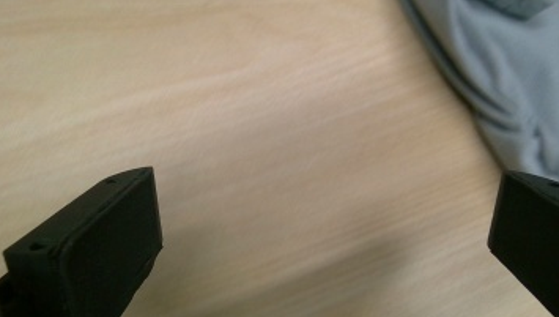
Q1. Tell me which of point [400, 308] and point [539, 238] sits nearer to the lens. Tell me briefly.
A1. Comparing point [400, 308] with point [539, 238], the nearer to the camera is point [539, 238].

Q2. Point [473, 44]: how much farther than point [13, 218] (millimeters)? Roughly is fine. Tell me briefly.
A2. Taking point [13, 218] as the reference, point [473, 44] is farther away by 27mm.

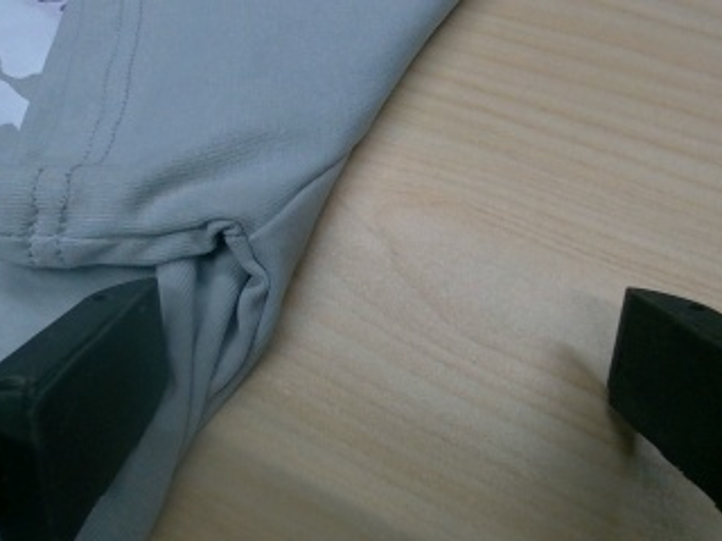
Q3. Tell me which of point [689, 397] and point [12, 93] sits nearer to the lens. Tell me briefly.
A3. Comparing point [689, 397] with point [12, 93], the nearer to the camera is point [689, 397].

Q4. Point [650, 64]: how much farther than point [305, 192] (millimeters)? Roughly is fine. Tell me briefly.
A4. Taking point [305, 192] as the reference, point [650, 64] is farther away by 48mm.

